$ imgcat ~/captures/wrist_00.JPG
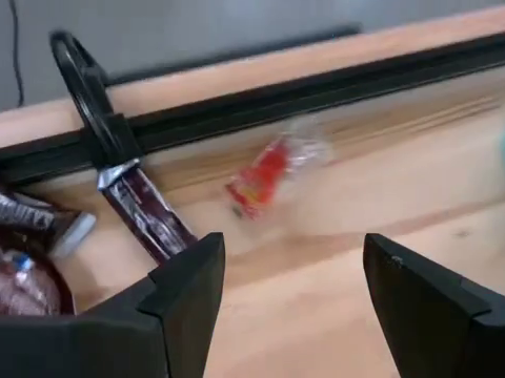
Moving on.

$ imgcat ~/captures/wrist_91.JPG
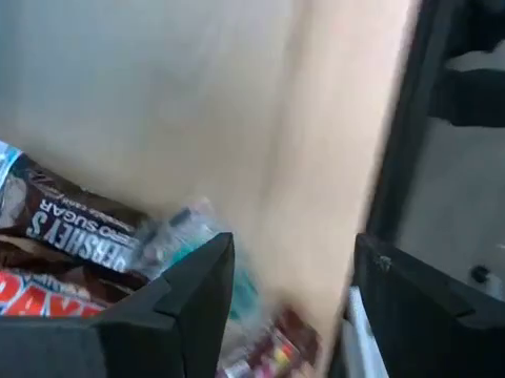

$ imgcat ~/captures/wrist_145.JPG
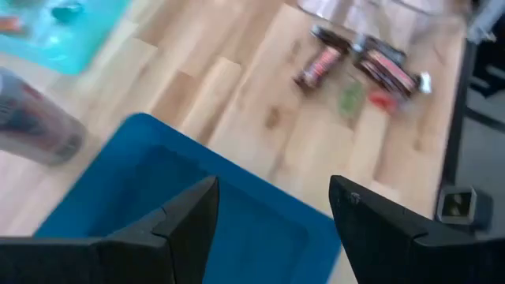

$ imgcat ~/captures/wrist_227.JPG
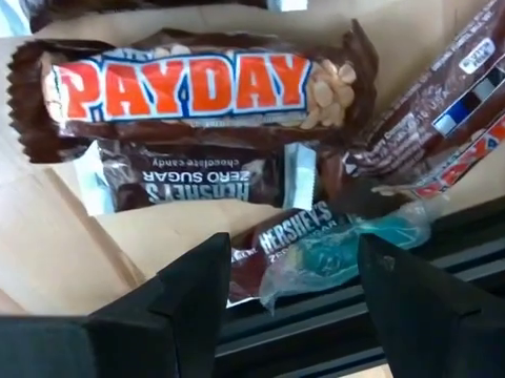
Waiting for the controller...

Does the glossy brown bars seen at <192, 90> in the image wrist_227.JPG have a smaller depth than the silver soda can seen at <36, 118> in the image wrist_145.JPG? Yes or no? yes
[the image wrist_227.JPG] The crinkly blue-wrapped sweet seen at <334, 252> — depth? about 5.2 in
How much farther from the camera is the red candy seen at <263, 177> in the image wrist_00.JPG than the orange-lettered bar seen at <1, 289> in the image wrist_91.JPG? 4.5 in
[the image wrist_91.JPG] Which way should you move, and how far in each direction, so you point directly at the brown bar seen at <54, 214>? 3.2 in to the left, 0.4 in up
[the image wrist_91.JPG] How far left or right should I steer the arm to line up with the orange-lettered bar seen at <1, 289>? 3.6 in to the left
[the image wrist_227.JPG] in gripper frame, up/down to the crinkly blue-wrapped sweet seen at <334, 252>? 0.5 in down
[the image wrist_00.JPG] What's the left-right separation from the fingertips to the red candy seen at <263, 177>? 0.5 in to the left
